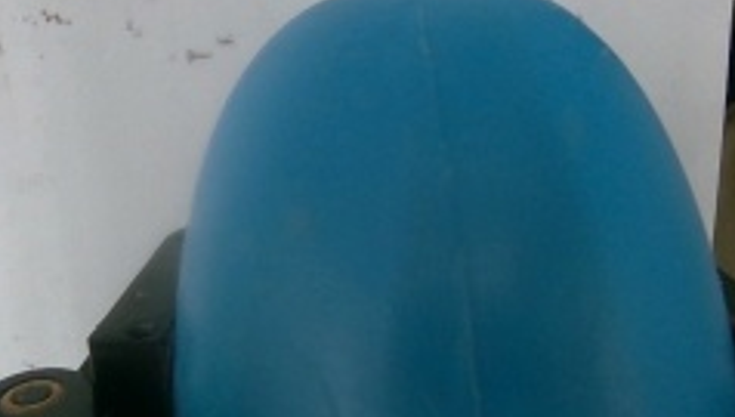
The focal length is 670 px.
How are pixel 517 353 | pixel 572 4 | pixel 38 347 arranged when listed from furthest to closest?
pixel 38 347 > pixel 572 4 > pixel 517 353

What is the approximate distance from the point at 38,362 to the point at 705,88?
0.793ft

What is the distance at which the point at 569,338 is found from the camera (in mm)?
66

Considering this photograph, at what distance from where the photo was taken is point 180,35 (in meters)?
0.207

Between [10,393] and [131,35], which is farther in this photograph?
[131,35]

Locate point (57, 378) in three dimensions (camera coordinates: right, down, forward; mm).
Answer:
(-36, 20, 76)

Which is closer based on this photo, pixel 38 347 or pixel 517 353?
pixel 517 353

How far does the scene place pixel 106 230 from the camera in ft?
0.728

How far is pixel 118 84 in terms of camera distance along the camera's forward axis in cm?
21.1

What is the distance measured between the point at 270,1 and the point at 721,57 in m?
0.140

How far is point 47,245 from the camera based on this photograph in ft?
0.731

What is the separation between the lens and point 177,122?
0.701 feet

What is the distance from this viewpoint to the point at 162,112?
0.213 meters

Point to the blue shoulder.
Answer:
(455,254)

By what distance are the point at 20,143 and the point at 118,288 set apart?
0.189ft

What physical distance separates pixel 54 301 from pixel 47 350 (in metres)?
0.019

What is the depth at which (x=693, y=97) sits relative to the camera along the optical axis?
0.211m

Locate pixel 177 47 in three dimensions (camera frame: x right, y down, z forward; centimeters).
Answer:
(-5.9, -5.0, 20.8)
